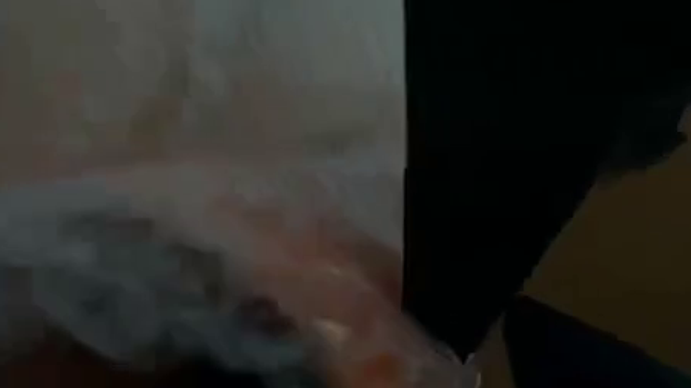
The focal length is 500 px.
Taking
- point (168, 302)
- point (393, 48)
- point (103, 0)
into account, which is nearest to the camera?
point (168, 302)

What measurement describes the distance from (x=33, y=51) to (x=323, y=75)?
0.123 metres

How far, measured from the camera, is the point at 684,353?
24.5 cm

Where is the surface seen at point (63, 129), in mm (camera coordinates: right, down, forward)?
(-73, -17, 131)

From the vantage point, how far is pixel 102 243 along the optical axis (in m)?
0.097

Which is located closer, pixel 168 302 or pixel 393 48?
pixel 168 302

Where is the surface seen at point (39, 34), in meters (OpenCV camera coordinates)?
(-0.077, -0.040, 0.127)

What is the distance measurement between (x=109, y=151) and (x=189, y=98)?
0.035 meters

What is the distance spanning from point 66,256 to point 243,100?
0.336 ft

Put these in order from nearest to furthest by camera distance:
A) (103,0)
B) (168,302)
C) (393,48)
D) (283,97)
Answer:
(168,302), (103,0), (283,97), (393,48)

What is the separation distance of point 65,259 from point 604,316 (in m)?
0.263

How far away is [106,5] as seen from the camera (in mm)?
143

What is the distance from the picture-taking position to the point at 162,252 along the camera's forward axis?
95mm

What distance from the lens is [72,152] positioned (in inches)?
5.21

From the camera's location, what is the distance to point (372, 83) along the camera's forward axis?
0.261 m

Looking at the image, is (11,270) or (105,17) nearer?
(11,270)

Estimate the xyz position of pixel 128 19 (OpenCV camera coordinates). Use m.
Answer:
(-0.063, -0.051, 0.148)

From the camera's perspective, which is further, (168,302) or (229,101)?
(229,101)

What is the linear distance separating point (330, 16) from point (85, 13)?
0.121 metres

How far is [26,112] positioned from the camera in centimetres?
12.4

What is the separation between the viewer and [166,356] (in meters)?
0.098

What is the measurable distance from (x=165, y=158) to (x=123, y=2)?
1.81 inches

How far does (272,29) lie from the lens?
0.661 feet
